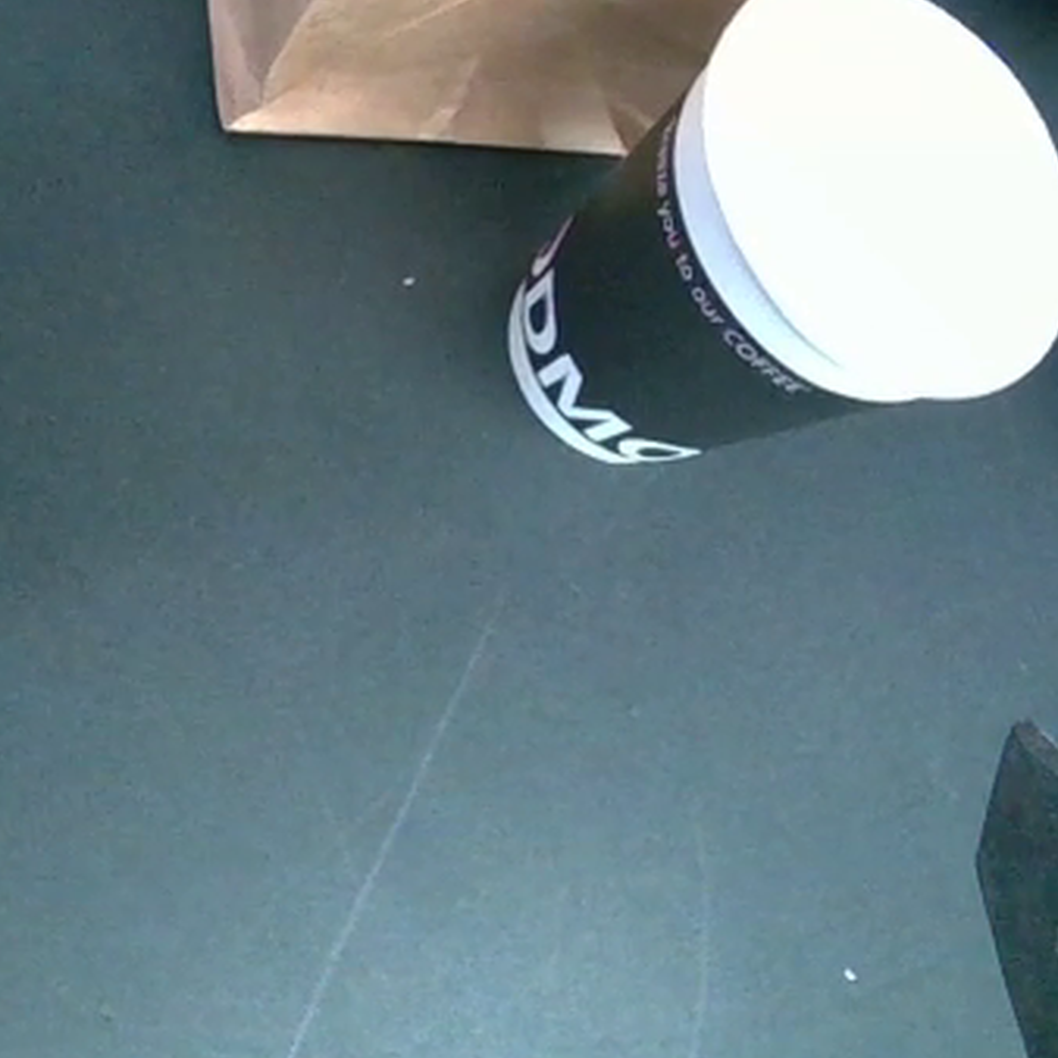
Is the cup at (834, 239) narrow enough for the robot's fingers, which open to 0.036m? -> no
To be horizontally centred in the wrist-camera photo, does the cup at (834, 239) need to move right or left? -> left
